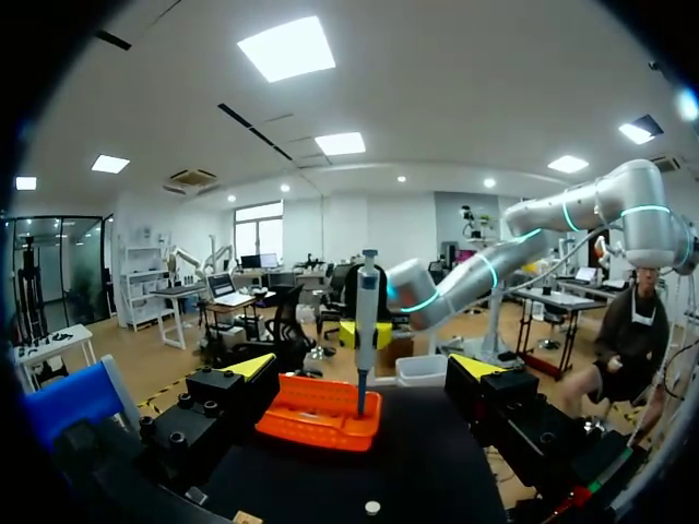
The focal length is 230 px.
**Could you work out the distance between the pipette at (363, 329) and the bin at (318, 413)?
A: 38cm B: 23cm**
A

**Could you work out the distance between the point at (506, 326) and the point at (526, 169)?
A: 134cm B: 280cm**
B

**Could you work out the distance between the point at (411, 167) and the point at (348, 358)?
A: 49cm B: 91cm C: 309cm D: 167cm**
C

**Could you work out the distance between the point at (475, 98) and the point at (415, 87)?
A: 121cm B: 32cm C: 16cm D: 62cm**
D

